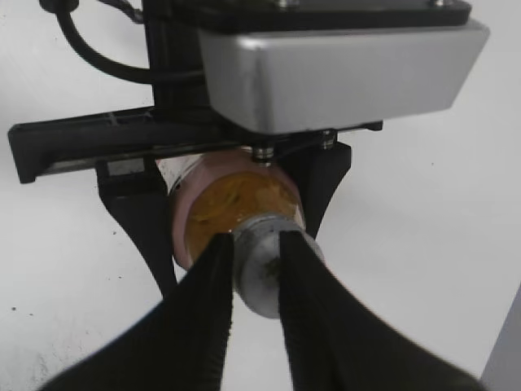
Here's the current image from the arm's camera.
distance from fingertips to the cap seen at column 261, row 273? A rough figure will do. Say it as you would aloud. One centimetre
